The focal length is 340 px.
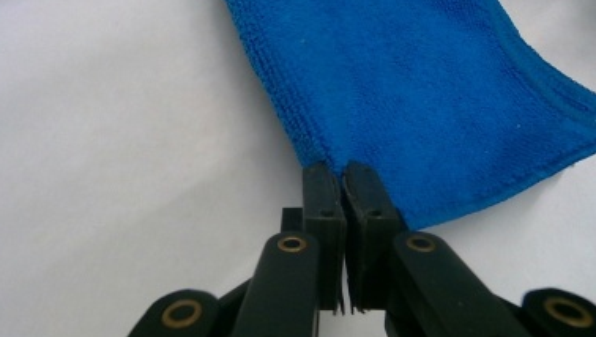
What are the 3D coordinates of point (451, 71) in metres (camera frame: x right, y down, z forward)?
(0.075, -0.047, 0.166)

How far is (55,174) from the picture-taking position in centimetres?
12.1

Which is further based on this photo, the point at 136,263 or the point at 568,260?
the point at 568,260

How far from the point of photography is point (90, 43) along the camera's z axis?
14.3cm

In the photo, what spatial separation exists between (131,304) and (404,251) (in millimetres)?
90

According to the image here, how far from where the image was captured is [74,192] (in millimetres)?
120

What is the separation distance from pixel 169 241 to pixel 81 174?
0.040 m

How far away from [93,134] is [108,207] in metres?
0.030

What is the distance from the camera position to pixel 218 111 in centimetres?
14.3

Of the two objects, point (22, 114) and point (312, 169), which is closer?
point (312, 169)

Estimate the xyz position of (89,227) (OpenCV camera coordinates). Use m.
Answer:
(-0.071, 0.020, 0.116)

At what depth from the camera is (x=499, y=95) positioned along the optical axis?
164mm

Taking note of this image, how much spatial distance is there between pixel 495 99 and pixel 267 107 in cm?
10.9

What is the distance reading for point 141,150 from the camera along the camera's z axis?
0.130m

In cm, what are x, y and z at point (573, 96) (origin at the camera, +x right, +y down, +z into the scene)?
(13.5, -3.5, 16.5)

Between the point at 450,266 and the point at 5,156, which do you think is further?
the point at 5,156

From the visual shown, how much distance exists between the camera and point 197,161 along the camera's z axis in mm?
133

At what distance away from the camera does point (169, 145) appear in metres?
0.133

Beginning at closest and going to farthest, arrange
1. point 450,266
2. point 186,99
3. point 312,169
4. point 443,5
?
point 450,266, point 312,169, point 186,99, point 443,5

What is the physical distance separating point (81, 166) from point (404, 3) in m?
0.166

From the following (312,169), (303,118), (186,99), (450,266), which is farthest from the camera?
(186,99)

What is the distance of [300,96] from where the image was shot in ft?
0.408

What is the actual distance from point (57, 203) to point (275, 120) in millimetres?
85
